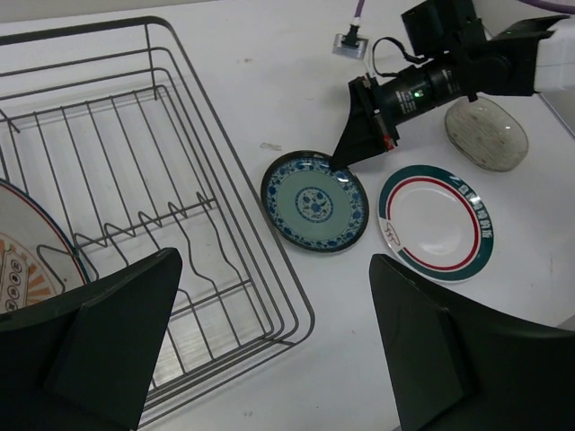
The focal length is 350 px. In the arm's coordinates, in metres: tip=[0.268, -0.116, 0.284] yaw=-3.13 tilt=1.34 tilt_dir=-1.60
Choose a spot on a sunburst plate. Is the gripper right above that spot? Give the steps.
Sunburst plate: at (22, 260)
Going straight down, the gripper lands at: (233, 339)
Gap right in the picture ≈ -0.196 m
Gap up in the picture ≈ 0.049 m
Picture right, in the arm's axes = (cos(yaw), sin(yaw)) = (cos(-3.13), sin(-3.13)) = (-1.000, -0.012)
Picture up, in the arm's axes = (-sin(yaw), cos(yaw)) = (0.012, -1.000)
Move = gap right × picture right + gap up × picture up = -0.196 × (-1.000, -0.012) + 0.049 × (0.012, -1.000) = (0.197, -0.047) m
New position = tip + move = (0.268, -0.116) + (0.197, -0.047) = (0.465, -0.163) m
Length of the move = √(0.197² + (-0.047)²) = 0.203 m
Lined up (within 0.02 m)? 0.203 ≥ 0.02, so no
